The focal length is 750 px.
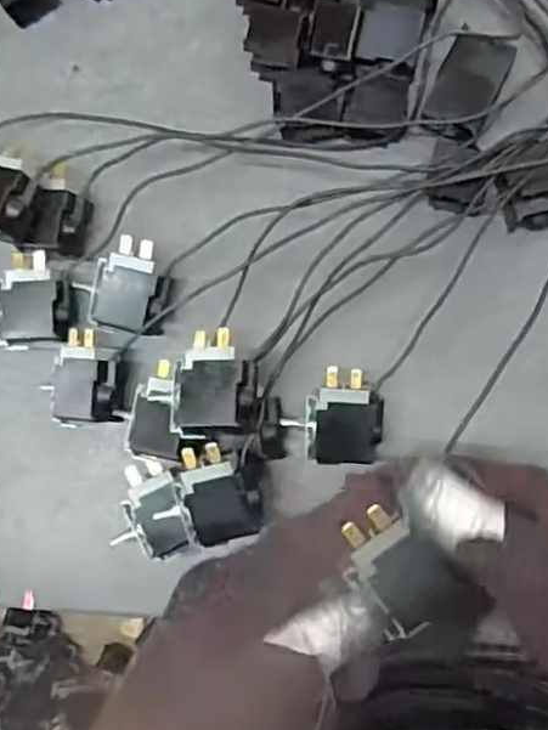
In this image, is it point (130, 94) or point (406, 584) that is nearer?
point (406, 584)

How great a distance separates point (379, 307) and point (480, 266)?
0.069 meters

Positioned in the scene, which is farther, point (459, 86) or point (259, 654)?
point (459, 86)

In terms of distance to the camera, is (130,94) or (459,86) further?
(130,94)

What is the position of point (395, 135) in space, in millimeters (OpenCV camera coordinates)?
(79, -147, 483)

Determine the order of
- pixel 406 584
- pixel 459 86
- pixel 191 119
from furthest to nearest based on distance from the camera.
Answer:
pixel 191 119 > pixel 459 86 > pixel 406 584

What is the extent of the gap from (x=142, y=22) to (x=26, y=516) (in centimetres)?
33.4

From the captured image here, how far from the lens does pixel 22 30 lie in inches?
20.68

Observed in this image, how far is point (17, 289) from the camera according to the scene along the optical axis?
47.6cm

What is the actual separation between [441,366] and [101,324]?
0.213 metres

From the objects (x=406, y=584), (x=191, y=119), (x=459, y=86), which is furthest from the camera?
(x=191, y=119)

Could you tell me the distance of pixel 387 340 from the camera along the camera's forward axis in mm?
475

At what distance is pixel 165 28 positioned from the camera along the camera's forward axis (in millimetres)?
514

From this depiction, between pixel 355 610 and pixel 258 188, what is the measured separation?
0.931ft

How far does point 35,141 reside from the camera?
0.501 m

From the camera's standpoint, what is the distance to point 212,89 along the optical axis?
1.655 feet

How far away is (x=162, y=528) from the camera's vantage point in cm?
44.7

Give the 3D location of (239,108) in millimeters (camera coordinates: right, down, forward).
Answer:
(-21, -167, 500)

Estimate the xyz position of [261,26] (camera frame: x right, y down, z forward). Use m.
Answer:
(-0.006, -0.212, 0.481)

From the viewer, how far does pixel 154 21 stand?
0.516 m

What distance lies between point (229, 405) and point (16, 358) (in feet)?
0.572

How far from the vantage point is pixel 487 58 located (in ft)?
1.504

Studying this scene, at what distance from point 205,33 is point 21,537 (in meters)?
0.350
